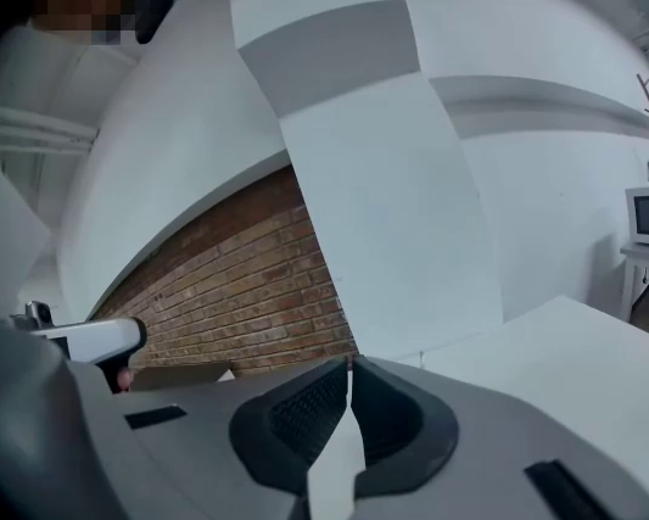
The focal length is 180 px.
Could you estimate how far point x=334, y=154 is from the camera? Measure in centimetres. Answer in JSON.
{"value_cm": 40.7}
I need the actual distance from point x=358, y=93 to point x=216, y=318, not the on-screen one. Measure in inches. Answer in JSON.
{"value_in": 39.4}
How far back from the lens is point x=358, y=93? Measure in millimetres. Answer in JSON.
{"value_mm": 371}
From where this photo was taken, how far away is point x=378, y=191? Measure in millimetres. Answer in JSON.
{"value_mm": 394}
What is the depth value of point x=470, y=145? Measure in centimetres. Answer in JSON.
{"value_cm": 46.4}
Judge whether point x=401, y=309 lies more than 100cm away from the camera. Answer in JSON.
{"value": false}
